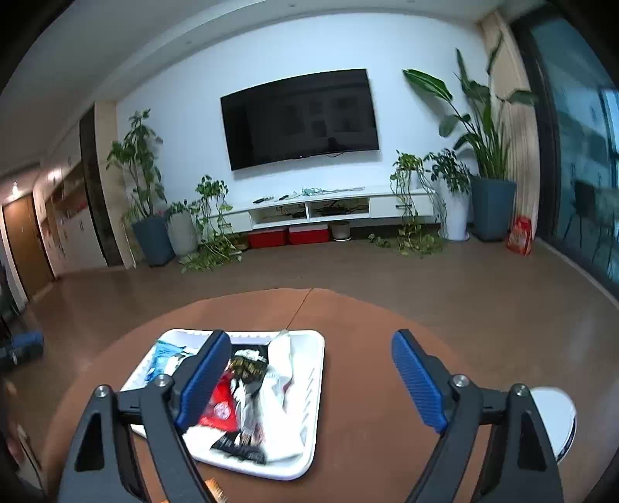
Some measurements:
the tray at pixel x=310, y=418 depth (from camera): 0.21 metres.
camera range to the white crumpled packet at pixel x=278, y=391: 0.24 metres.
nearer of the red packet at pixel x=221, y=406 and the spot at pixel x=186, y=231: The red packet at pixel x=221, y=406.
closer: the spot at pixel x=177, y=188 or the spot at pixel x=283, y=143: The spot at pixel x=283, y=143.
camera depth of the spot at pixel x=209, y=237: 2.17 metres.
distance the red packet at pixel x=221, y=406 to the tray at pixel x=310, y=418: 0.11 metres.
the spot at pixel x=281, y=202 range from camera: 1.98 metres.
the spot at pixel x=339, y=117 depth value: 1.73 metres.
